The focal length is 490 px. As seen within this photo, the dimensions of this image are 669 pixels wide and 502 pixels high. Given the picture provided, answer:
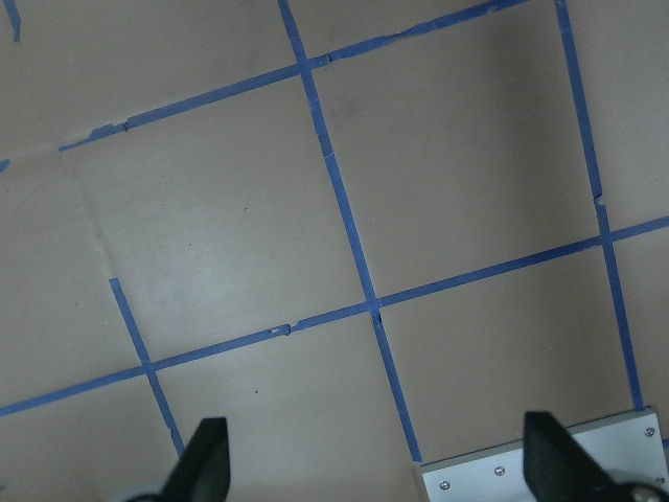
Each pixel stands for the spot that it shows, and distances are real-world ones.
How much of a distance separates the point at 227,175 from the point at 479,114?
24.8cm

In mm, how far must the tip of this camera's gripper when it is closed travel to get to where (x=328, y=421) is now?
388

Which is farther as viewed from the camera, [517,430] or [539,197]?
[517,430]

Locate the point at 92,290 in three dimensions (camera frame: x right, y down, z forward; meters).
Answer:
(-0.252, 0.040, 0.501)

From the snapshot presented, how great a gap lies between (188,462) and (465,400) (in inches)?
17.62

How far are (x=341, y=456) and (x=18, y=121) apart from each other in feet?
1.558

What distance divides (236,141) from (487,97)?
0.241 metres

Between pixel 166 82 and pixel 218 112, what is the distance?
2.19 inches

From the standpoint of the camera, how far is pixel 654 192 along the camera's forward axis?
47.0cm

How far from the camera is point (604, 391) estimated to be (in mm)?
512

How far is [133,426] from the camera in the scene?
0.532 meters

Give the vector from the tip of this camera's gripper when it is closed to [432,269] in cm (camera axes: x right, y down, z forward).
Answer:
(8.4, -3.9, 32.9)

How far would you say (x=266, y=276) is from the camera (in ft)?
1.622

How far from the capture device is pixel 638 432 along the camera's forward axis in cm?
51.2

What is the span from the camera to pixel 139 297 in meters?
0.501

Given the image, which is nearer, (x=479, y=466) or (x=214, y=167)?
(x=214, y=167)

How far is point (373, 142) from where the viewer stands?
0.466 m

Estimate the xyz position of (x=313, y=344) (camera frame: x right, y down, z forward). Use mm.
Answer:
(-25, 98, 508)

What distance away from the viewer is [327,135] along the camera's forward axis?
18.31 inches

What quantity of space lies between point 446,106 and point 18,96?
0.409m

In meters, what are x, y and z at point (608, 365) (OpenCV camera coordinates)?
(0.284, 0.119, 0.506)

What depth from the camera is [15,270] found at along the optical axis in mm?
498

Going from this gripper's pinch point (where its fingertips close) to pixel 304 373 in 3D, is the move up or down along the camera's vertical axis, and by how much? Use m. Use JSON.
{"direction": "down", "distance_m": 0.072}

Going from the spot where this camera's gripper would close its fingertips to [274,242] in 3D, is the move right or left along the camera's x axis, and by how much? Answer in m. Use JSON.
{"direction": "left", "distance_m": 0.074}
